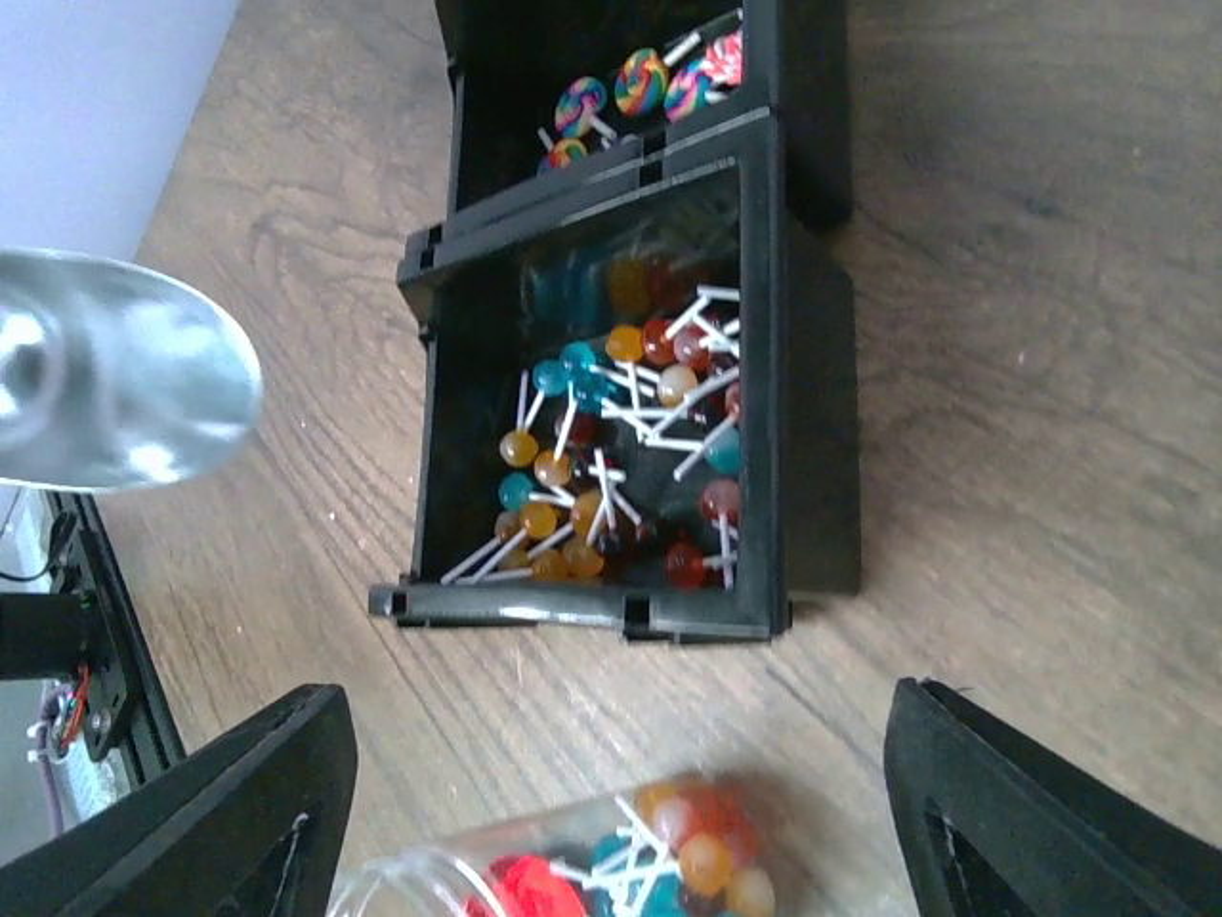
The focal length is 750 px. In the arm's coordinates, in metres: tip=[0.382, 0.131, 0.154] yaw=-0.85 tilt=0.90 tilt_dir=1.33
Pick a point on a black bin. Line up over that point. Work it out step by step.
Black bin: at (707, 205)
Going straight down, the gripper lands at: (917, 690)
Gap right in the picture ≈ -0.023 m
Gap up in the picture ≈ 0.124 m
Picture right, in the arm's axes = (cos(yaw), sin(yaw)) = (cos(-0.85), sin(-0.85)) = (0.660, -0.751)
Picture up, in the arm's axes = (-sin(yaw), cos(yaw)) = (0.751, 0.660)
Move = gap right * picture right + gap up * picture up = -0.023 * (0.660, -0.751) + 0.124 * (0.751, 0.660) = (0.078, 0.099) m
Goal = tip + move = (0.382, 0.131) + (0.078, 0.099) = (0.460, 0.230) m
Distance to move = sqrt(0.078^2 + 0.099^2) = 0.126 m
Lined up already (within 0.02 m)? 0.126 >= 0.02, so no
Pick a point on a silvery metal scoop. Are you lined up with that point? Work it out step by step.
Silvery metal scoop: at (128, 373)
Going straight down, the gripper lands at: (917, 690)
Gap right in the picture ≈ -0.145 m
Gap up in the picture ≈ 0.078 m
Picture right, in the arm's axes = (cos(yaw), sin(yaw)) = (cos(-0.85), sin(-0.85)) = (0.660, -0.751)
Picture up, in the arm's axes = (-sin(yaw), cos(yaw)) = (0.751, 0.660)
Move = gap right * picture right + gap up * picture up = -0.145 * (0.660, -0.751) + 0.078 * (0.751, 0.660) = (-0.037, 0.160) m
Goal = tip + move = (0.382, 0.131) + (-0.037, 0.160) = (0.345, 0.291) m
Distance to move = sqrt((-0.037)^2 + 0.160^2) = 0.164 m
Lined up (within 0.02 m)? 0.164 >= 0.02, so no
